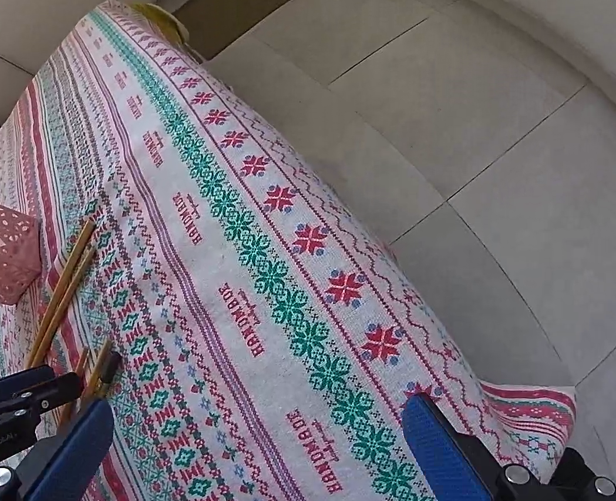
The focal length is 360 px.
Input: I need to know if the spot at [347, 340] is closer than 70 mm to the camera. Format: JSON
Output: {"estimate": false}
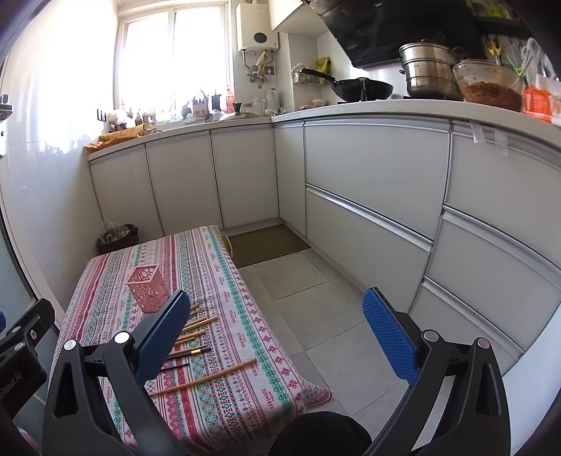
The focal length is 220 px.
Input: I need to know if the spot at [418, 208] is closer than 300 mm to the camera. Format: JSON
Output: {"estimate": false}
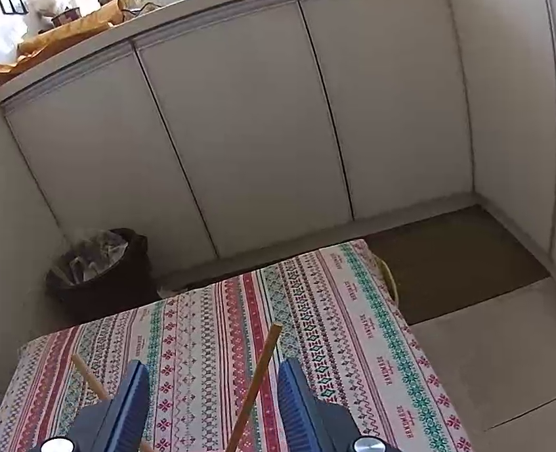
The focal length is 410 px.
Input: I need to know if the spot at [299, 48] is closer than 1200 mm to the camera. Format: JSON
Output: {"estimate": true}
